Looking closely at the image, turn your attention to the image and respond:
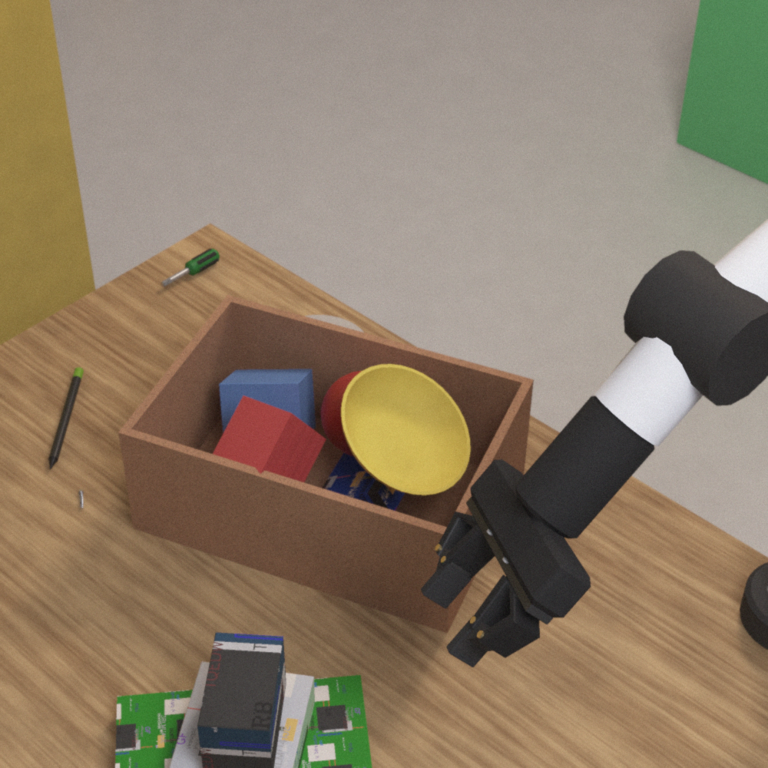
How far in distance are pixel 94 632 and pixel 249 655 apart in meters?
0.214

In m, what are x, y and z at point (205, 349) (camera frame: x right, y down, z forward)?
(-0.162, -0.031, 1.336)

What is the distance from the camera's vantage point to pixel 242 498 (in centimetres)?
122.3

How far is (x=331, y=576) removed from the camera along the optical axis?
1243mm

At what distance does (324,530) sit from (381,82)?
207.2 centimetres

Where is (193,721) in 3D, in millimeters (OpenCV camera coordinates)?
(-142, 252, 1097)

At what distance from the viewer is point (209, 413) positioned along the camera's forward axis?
4.542 feet

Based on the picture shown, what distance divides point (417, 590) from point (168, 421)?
0.274 metres

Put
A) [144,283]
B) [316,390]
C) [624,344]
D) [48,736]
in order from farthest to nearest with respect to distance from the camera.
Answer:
1. [624,344]
2. [144,283]
3. [316,390]
4. [48,736]

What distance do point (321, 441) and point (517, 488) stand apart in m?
0.402

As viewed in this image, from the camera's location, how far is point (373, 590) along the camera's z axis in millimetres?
1232

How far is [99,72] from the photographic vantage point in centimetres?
315.4

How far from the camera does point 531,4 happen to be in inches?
133.68

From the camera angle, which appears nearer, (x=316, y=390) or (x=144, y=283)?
(x=316, y=390)

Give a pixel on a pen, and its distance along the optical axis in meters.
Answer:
[65,417], 1.406 meters

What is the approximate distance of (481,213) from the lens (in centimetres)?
278.4

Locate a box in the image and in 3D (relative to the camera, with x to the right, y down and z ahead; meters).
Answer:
(243, 701), at (-0.100, 0.225, 1.039)

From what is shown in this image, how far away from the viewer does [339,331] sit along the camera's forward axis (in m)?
1.332

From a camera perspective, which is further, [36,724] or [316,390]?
[316,390]
